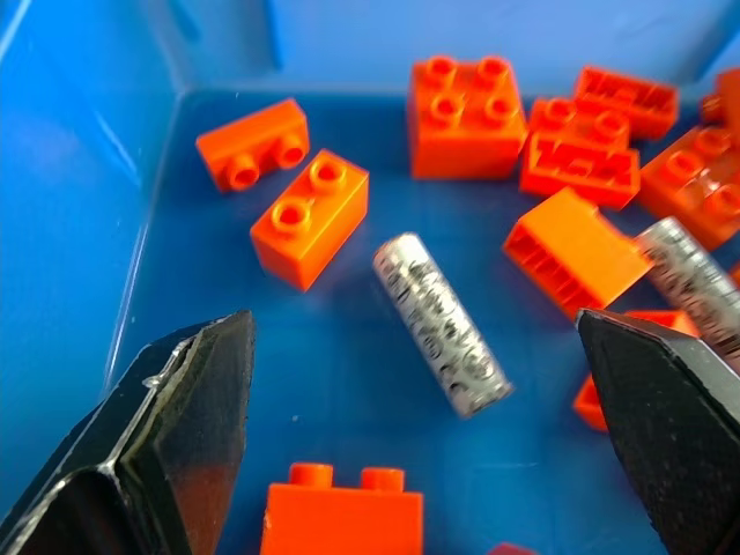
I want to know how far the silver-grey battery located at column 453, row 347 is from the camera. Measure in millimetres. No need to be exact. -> 124 millimetres.
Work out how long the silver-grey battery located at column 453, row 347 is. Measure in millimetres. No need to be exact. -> It measures roughly 55 millimetres.
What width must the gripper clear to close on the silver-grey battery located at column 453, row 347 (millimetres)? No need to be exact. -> Around 16 millimetres across.
